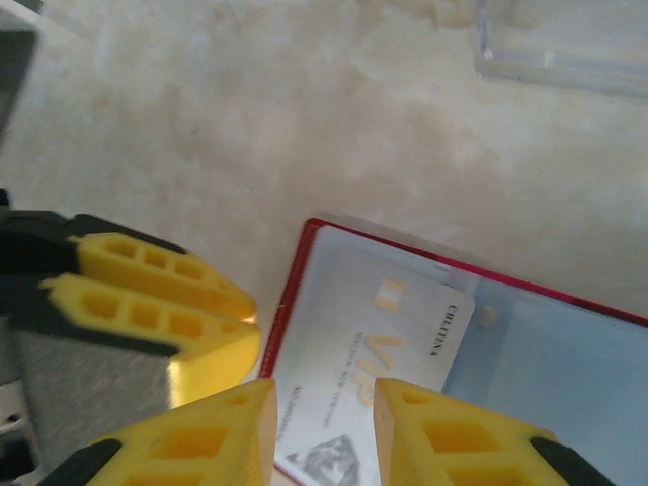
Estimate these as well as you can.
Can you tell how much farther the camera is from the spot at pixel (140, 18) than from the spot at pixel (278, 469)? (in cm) 10.0
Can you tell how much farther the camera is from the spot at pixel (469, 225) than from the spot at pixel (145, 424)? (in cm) 7.2
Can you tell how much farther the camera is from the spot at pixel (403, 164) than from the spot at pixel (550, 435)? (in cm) 9.1
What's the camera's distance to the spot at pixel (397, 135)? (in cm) 15.9
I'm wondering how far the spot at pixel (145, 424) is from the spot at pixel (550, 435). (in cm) 6.9
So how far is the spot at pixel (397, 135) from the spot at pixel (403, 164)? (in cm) 1.3
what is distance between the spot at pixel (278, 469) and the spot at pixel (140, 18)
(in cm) 28.9
